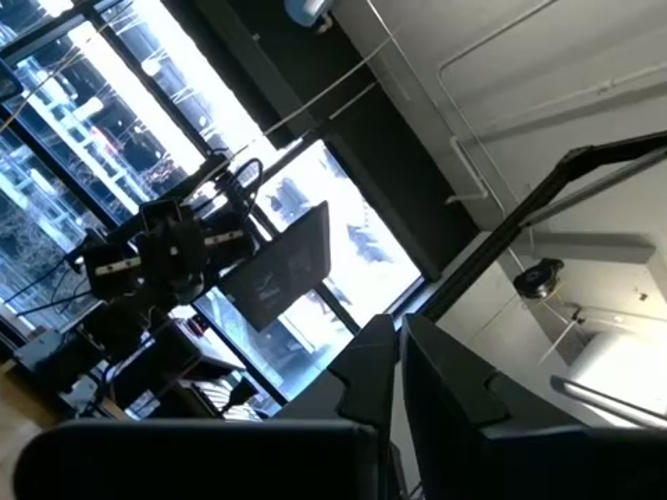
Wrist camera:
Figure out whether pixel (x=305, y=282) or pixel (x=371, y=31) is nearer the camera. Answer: pixel (x=305, y=282)
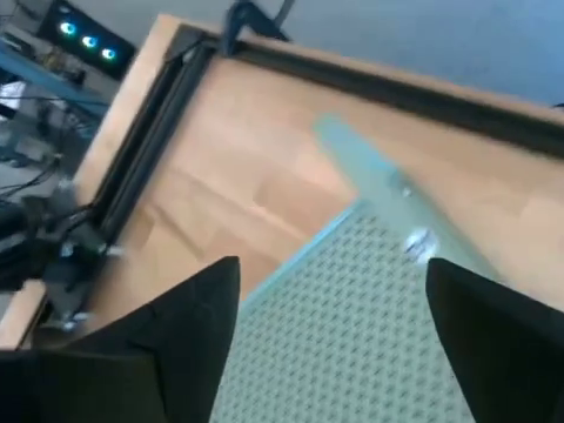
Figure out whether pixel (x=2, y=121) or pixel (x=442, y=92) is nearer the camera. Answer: pixel (x=442, y=92)
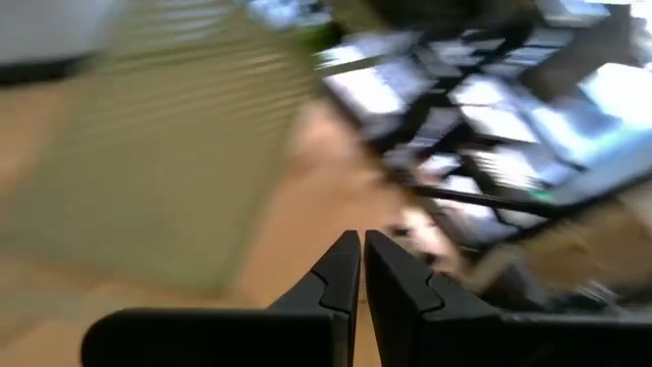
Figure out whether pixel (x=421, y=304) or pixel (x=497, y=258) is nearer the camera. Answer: pixel (x=421, y=304)
